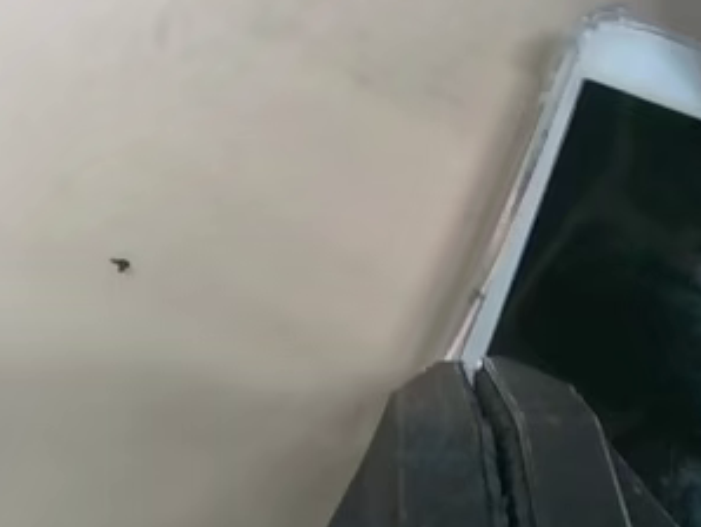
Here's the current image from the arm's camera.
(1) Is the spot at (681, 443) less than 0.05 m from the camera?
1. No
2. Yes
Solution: 1. No
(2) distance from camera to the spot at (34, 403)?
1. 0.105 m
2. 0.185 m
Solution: 1. 0.105 m
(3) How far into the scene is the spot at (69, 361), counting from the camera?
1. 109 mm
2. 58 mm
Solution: 1. 109 mm
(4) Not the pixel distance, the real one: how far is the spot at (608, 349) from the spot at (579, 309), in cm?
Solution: 0.6 cm
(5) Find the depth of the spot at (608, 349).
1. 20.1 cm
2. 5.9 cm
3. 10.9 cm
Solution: 3. 10.9 cm
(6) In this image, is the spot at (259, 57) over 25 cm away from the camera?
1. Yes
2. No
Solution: 2. No
